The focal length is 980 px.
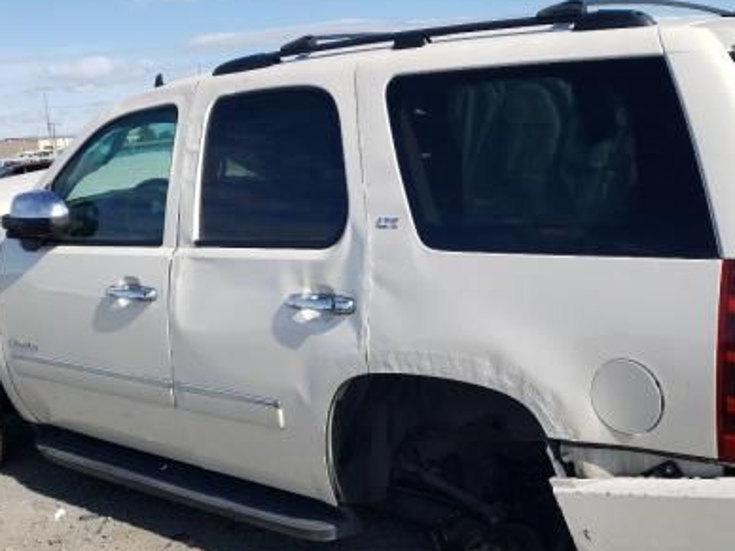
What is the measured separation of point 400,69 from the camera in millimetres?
3221

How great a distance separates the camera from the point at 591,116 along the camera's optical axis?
9.03ft

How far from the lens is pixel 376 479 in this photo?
3532mm

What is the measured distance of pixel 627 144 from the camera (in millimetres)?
2671

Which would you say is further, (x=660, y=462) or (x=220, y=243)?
(x=220, y=243)

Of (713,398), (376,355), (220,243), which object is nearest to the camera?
(713,398)

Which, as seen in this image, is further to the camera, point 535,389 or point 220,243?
point 220,243

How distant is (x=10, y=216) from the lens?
4.39 m

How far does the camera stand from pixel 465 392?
316 centimetres

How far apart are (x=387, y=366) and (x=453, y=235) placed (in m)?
0.48

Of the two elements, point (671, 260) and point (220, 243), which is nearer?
point (671, 260)

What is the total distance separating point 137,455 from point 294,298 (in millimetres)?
1466

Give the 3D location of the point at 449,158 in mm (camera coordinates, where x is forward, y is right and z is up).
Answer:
(3078, 260, 368)

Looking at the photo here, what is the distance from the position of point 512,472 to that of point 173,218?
164cm

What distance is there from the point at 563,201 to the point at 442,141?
50 centimetres

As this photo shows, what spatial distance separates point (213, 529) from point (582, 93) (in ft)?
8.56

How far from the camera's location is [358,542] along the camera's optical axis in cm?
406

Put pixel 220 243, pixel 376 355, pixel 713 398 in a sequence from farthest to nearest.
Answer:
pixel 220 243 → pixel 376 355 → pixel 713 398

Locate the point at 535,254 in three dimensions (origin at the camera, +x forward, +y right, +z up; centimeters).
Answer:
(279, 48, 6)

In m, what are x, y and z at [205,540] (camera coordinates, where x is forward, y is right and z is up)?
(4.24, -0.69, -1.14)

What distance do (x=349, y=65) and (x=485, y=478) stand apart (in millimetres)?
1513

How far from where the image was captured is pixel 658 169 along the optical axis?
2595 millimetres

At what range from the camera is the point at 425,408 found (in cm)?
344
